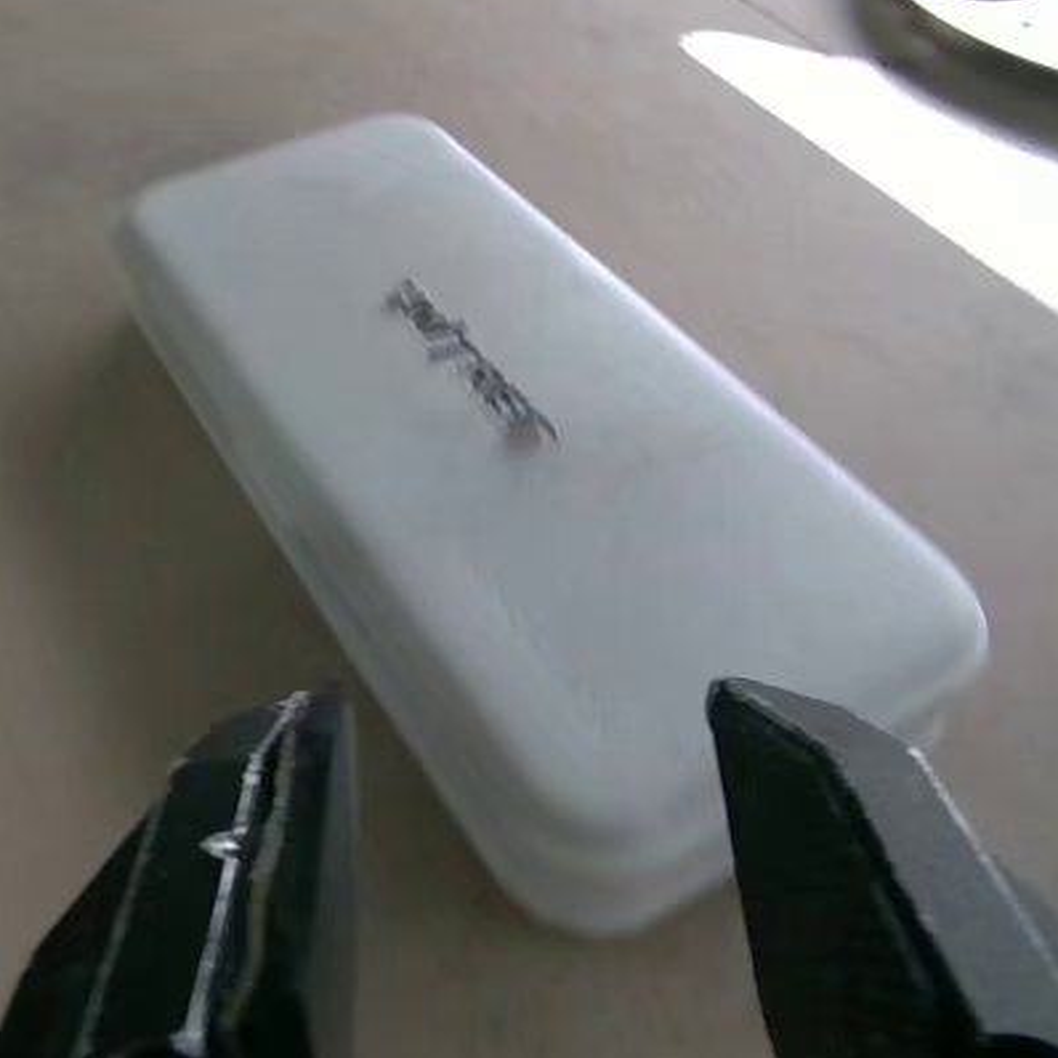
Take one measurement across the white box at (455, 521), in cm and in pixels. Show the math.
Real size ≈ 8.4 cm
Endpoints: (320, 612), (707, 354)
Size in pixels = √((707 - 320)² + (612 - 354)²) = 465 px
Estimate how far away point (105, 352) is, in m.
0.246
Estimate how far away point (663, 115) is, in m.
0.300
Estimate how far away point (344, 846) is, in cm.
7.9
